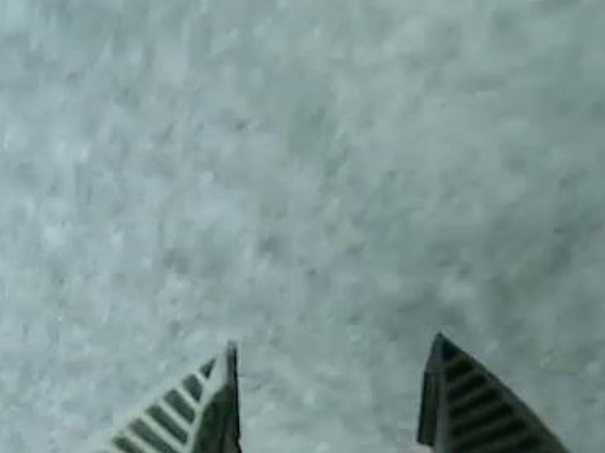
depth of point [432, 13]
~0.224 m
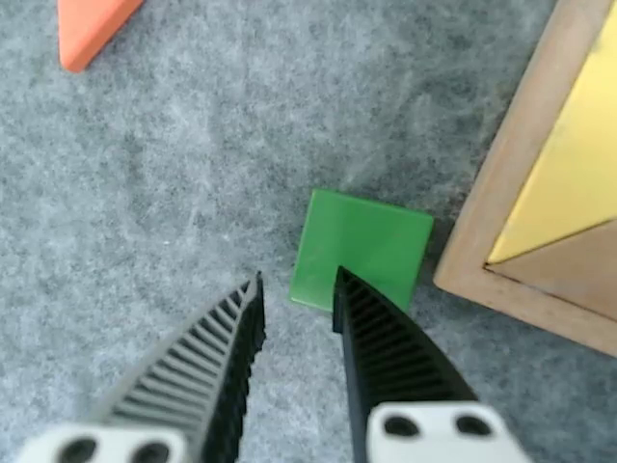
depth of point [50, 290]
~0.151 m
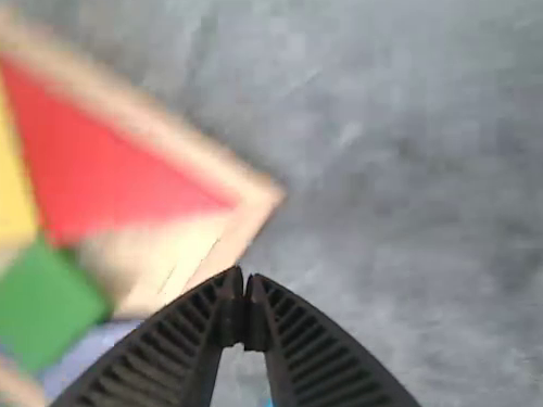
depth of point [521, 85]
~0.164 m
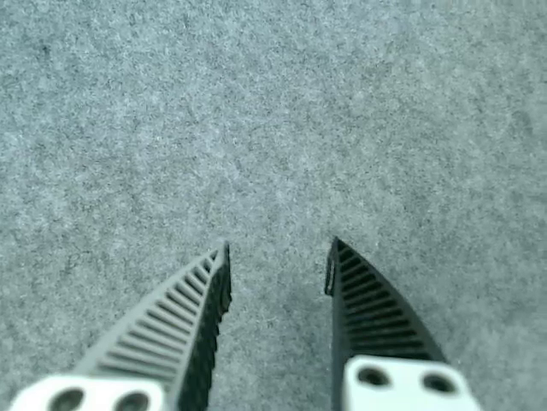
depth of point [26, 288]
~0.198 m
